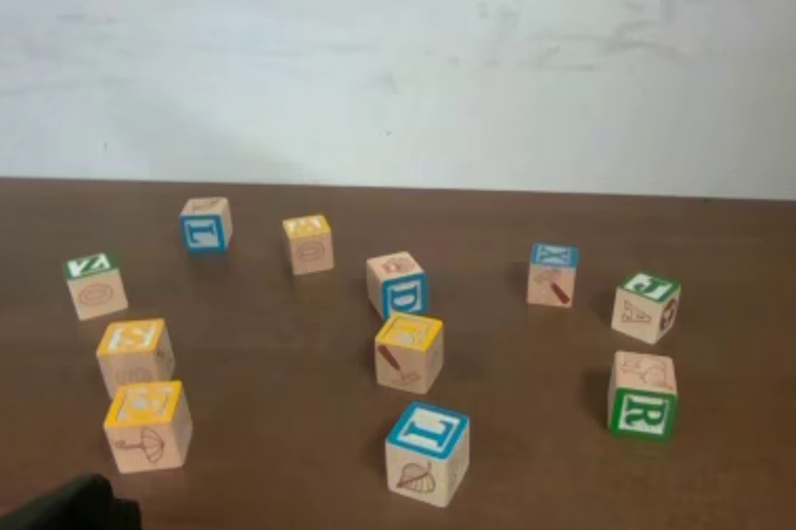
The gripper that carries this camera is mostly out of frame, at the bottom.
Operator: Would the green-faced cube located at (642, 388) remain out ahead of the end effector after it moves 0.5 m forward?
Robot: no
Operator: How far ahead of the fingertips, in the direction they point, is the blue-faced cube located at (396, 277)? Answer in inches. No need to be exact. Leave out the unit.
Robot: 13
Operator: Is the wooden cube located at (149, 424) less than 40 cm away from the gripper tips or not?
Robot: yes
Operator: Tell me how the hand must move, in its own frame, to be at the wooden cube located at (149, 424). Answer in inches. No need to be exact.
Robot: left by 6 / down by 5 / forward by 7
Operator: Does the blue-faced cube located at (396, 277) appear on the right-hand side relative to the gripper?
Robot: no
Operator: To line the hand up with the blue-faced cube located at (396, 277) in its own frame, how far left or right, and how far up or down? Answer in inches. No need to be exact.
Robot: left by 1 / down by 4
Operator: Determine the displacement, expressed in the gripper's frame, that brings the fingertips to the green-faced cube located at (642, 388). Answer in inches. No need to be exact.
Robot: right by 4 / down by 5 / forward by 8
